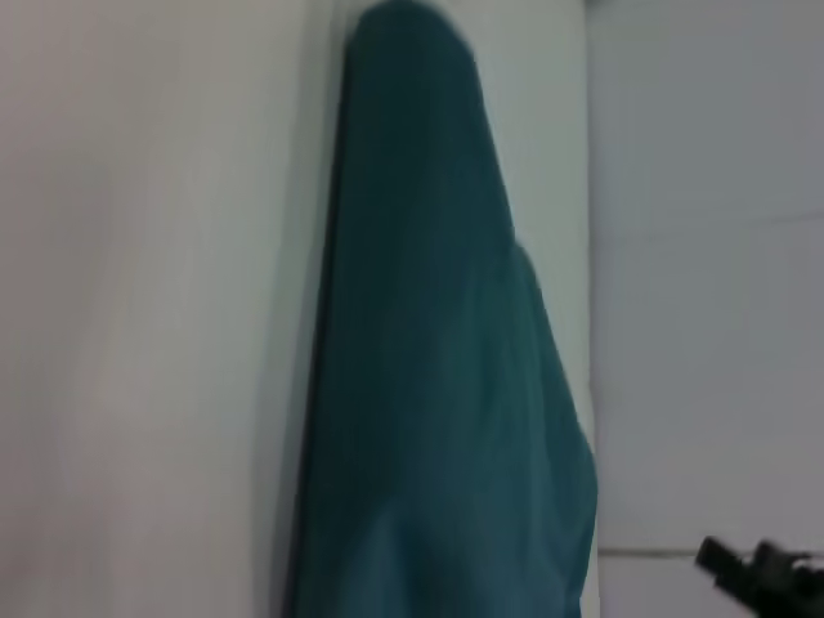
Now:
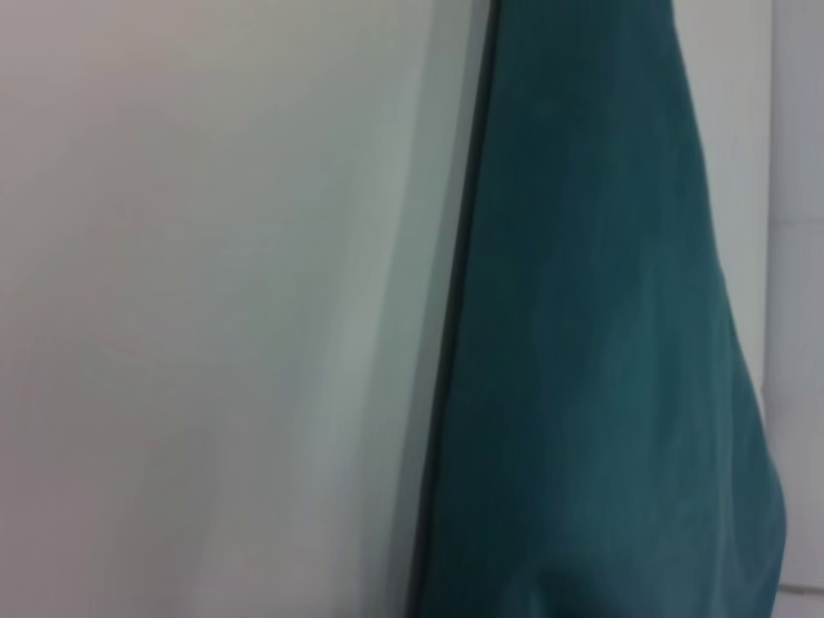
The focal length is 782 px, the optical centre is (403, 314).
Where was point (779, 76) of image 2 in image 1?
[594, 115]
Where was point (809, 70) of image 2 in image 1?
[618, 110]
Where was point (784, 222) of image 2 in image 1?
[602, 242]
